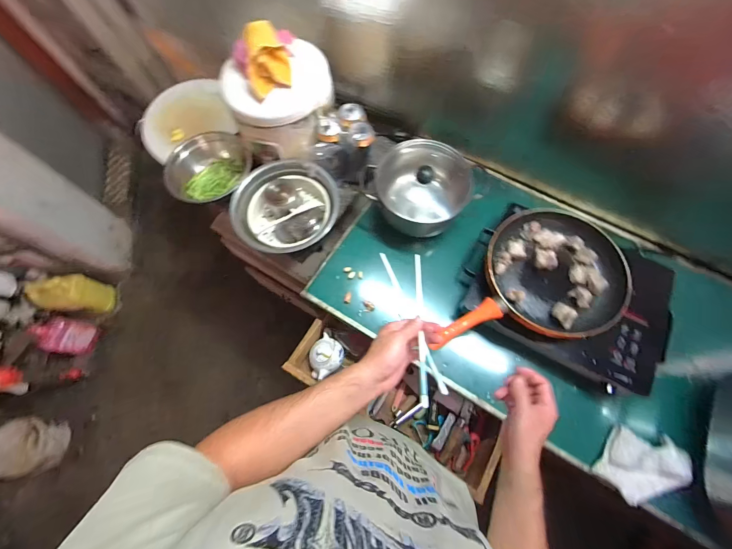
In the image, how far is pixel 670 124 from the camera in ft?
2.38

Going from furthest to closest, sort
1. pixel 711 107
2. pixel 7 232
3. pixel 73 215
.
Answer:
1. pixel 73 215
2. pixel 7 232
3. pixel 711 107

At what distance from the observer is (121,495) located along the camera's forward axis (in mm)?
269

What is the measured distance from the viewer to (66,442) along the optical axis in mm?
1372

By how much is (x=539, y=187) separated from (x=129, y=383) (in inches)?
77.27

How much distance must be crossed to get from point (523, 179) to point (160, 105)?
1220 millimetres

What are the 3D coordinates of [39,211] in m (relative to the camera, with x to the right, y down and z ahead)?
(-1.299, -0.250, 1.241)

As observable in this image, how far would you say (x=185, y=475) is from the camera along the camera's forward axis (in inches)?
12.23

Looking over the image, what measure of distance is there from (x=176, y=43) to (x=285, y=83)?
0.92 metres

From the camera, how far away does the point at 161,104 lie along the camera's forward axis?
3.505ft

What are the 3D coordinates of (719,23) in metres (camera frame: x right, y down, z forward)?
(0.642, -0.456, 0.567)

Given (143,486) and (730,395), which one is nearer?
(143,486)

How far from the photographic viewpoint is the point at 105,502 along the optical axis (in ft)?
0.86

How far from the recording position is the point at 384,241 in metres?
0.88

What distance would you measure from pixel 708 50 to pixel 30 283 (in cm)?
225.4

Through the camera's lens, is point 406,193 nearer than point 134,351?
Yes

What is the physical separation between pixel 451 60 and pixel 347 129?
389 millimetres

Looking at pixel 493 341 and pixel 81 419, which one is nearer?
pixel 493 341

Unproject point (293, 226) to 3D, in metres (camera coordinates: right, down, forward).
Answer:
(-0.193, -0.127, 0.828)

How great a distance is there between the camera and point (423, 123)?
1025mm

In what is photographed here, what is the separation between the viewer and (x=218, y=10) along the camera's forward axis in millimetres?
1143

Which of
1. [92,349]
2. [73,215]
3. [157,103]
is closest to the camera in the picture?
[157,103]

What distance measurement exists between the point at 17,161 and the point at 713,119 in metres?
2.03
